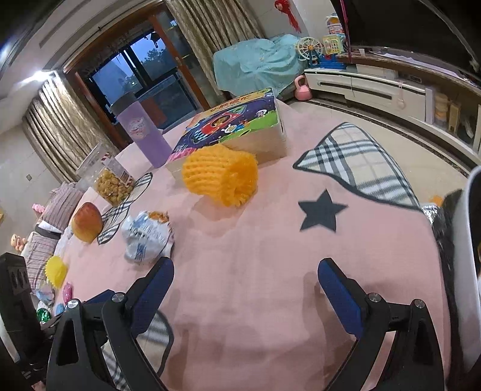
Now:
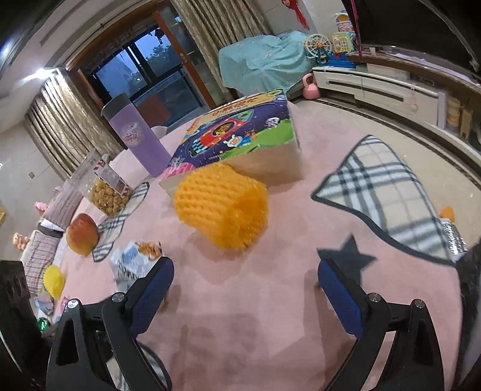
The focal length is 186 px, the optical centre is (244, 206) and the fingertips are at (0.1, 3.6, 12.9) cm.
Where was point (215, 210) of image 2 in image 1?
[216, 173]
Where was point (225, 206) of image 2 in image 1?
[224, 170]
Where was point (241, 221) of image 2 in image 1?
[236, 183]
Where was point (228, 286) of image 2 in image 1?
[226, 238]
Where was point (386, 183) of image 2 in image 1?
[355, 153]
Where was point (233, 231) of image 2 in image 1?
[230, 190]
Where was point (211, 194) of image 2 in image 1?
[213, 162]
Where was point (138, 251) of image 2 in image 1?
[148, 217]
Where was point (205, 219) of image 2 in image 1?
[207, 183]
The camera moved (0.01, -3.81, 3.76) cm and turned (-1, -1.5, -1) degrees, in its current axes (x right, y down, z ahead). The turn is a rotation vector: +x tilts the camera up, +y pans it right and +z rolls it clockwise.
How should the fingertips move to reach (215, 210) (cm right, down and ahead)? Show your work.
Same point in image 1: (216, 173)
Lens distortion: small
With the camera's turn undone = (216, 173) rotated by (1, 1.5, 1) degrees = (221, 169)
Parallax in y = 169 − 210 = -41 px
Pixels from centre = 169 − 206 = -37 px
Depth = (focal length × move down − pixels from centre × move ahead) ÷ parallax = (186 × (-3.81) − (-37) × 3.76) ÷ (-41) = (-708.66 − (-139.12)) ÷ (-41) = -569.54 ÷ (-41) = 13.9 cm
Right of the camera = (x − centre x) × depth ÷ focal length = (215 − 244) × 13.9 ÷ 186 = -2.2 cm
Down from the camera = (y − centre y) × depth ÷ focal length = (210 − 206) × 13.9 ÷ 186 = 0.3 cm
From the fingertips = (right, down, depth) − fingertips = (-2.2, 0.3, 13.9) − (0.1, 3.6, 12.9) = (-2.3, -3.3, 1.0) cm
Between the fingers? no
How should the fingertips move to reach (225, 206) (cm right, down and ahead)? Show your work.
Same point in image 1: (224, 170)
Lens distortion: small
With the camera's turn undone = (224, 170) rotated by (1, 1.5, 1) degrees = (230, 166)
Parallax in y = 166 − 206 = -40 px
Pixels from centre = 166 − 206 = -40 px
Depth = (focal length × move down − pixels from centre × move ahead) ÷ parallax = (186 × (-3.81) − (-40) × 3.76) ÷ (-40) = (-708.66 − (-150.4)) ÷ (-40) = -558.26 ÷ (-40) = 14.0 cm
Right of the camera = (x − centre x) × depth ÷ focal length = (225 − 244) × 14.0 ÷ 186 = -1.4 cm
Down from the camera = (y − centre y) × depth ÷ focal length = (206 − 206) × 14.0 ÷ 186 = 0.0 cm
From the fingertips = (right, down, depth) − fingertips = (-1.4, 0.0, 14.0) − (0.1, 3.6, 12.9) = (-1.5, -3.6, 1.1) cm
Between the fingers? no
